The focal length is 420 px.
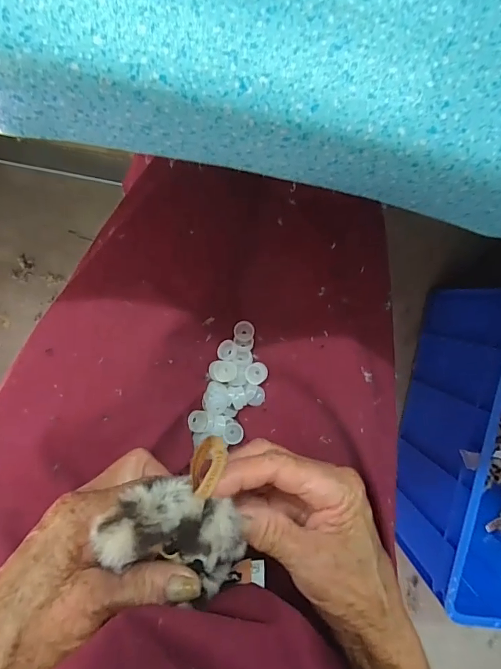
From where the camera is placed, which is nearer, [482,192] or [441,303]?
[482,192]

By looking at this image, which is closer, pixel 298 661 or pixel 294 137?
pixel 294 137

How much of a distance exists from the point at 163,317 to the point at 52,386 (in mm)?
88

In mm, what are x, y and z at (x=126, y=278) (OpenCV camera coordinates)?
(-86, -39, 291)

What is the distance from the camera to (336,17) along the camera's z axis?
0.151 meters

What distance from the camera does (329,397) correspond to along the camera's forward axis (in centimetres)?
31.3

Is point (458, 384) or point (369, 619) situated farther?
point (458, 384)

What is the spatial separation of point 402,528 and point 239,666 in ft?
2.759

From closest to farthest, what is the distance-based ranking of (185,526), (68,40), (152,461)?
(68,40)
(185,526)
(152,461)

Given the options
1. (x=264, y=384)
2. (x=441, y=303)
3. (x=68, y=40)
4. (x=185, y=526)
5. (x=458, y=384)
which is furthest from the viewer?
(x=441, y=303)

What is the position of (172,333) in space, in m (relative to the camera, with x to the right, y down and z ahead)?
(-0.055, -0.001, 0.294)

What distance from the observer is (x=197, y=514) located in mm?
215

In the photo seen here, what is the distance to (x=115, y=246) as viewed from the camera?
0.296 meters

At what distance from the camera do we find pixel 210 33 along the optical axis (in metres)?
0.146

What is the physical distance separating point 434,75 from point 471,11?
0.087 feet

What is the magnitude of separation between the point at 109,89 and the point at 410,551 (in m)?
0.963

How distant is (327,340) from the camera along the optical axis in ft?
1.037

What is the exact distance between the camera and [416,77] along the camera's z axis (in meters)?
0.157

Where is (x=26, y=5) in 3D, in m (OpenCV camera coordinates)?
(-0.075, -0.109, 0.138)

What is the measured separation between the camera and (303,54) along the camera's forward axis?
0.496 ft

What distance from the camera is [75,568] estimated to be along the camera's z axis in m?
0.190

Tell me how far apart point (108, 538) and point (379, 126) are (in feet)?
0.677
